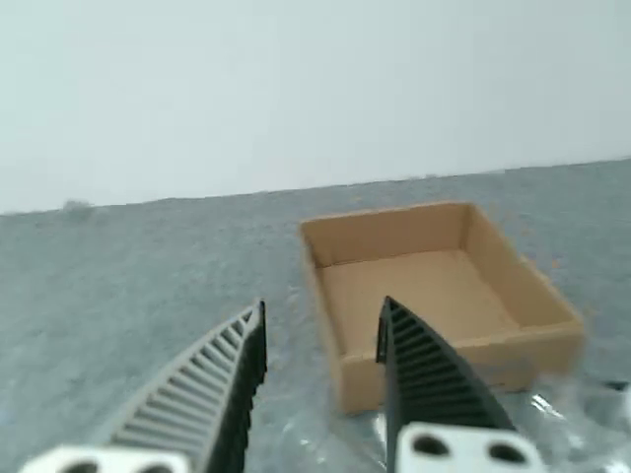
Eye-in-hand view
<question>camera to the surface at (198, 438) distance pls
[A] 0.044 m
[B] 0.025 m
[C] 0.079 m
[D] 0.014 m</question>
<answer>C</answer>
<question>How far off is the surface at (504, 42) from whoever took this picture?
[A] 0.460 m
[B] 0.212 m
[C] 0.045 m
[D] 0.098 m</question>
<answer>A</answer>
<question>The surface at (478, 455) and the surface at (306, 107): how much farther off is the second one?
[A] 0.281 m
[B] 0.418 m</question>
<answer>B</answer>
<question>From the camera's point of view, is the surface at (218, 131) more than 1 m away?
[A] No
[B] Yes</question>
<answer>A</answer>
